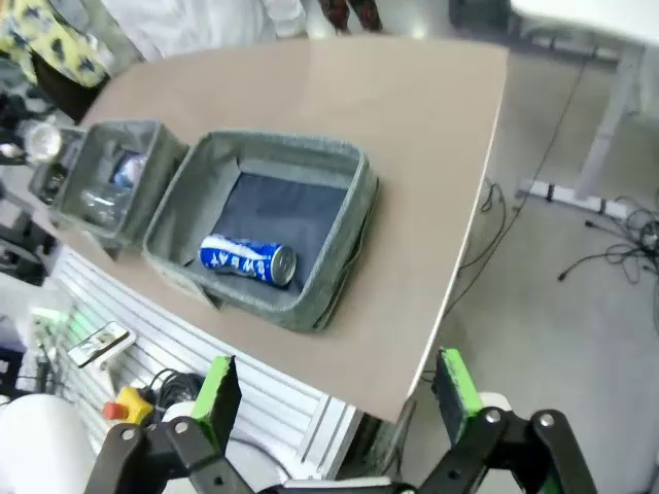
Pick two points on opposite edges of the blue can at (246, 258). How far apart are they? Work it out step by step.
Physical span ≈ 4.5 cm
Edges: (243, 274), (251, 240)
Span in the image = √((251 − 243)² + (274 − 240)²) = 35 px
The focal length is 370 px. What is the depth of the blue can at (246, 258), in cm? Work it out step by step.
Depth = focal length × physical span / span in the image = 370 × 4.5 / 35 = 47.6 cm
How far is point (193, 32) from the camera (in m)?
0.838
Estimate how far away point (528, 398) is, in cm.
102.9
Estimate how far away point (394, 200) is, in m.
0.475
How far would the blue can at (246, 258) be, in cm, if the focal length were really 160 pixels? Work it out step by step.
Depth = focal length × physical span / span in the image = 160 × 4.5 / 35 = 20.6 cm
